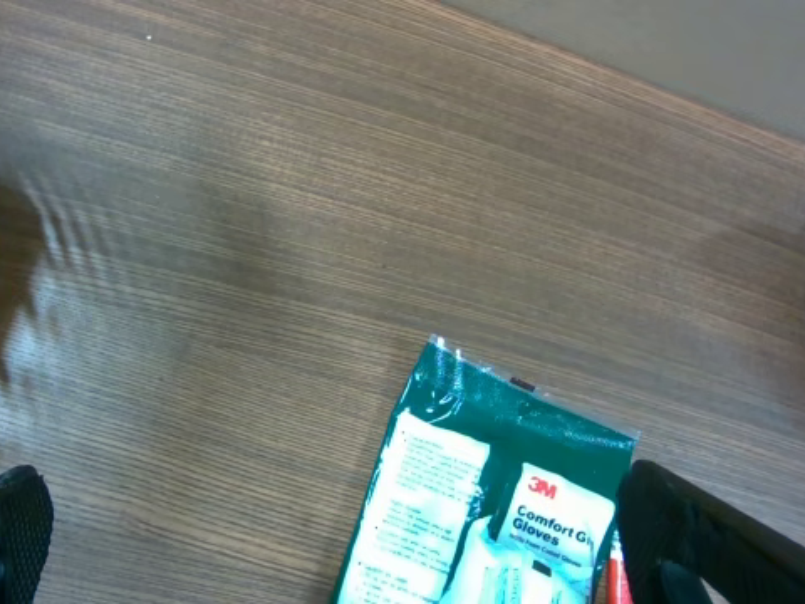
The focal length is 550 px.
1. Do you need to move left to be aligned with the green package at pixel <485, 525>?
no
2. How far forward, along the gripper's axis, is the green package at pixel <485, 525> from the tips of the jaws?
around 5.2 in
